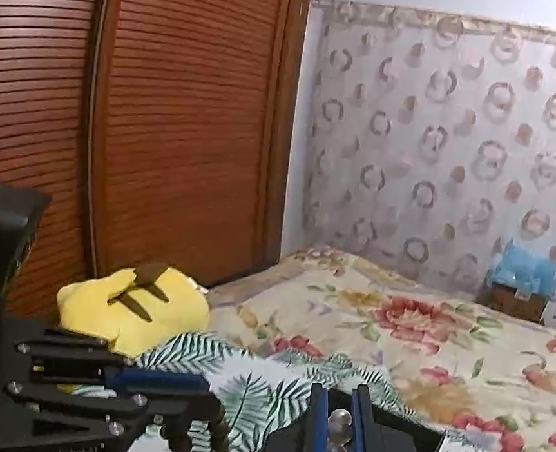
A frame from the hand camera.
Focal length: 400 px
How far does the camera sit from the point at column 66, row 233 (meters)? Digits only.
0.93
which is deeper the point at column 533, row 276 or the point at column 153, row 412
point at column 533, row 276
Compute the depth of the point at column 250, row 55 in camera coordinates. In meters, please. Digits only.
1.29
